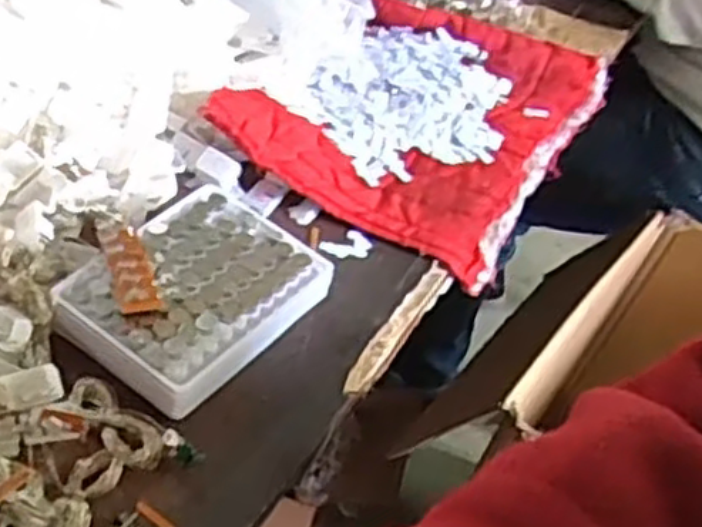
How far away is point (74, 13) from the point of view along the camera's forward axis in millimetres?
559

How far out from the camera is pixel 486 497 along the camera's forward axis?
0.29 meters

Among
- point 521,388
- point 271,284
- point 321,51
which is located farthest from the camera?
point 521,388

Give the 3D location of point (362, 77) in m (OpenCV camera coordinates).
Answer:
(0.006, -0.135, 0.695)

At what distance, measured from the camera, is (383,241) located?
59.2 centimetres

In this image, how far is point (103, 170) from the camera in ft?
1.82

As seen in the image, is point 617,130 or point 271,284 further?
point 617,130

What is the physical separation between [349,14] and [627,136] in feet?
1.56

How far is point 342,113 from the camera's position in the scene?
0.66 metres

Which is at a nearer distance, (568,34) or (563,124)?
(563,124)

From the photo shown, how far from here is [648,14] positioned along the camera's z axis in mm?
862

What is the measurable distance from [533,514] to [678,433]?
66 millimetres

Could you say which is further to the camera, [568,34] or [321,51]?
[568,34]

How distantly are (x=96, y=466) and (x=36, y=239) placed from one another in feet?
0.41

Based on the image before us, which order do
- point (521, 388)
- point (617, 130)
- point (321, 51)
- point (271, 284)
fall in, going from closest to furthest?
point (271, 284) → point (321, 51) → point (521, 388) → point (617, 130)

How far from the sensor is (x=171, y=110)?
597mm

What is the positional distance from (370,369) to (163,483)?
0.14m

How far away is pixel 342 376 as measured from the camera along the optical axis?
0.51 m

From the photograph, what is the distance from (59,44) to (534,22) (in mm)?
433

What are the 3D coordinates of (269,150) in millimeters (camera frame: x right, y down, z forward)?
(-52, -71, 586)

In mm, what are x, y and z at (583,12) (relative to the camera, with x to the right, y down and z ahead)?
(195, -217, 863)

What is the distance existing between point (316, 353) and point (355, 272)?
7.1cm

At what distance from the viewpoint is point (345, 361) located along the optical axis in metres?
0.52
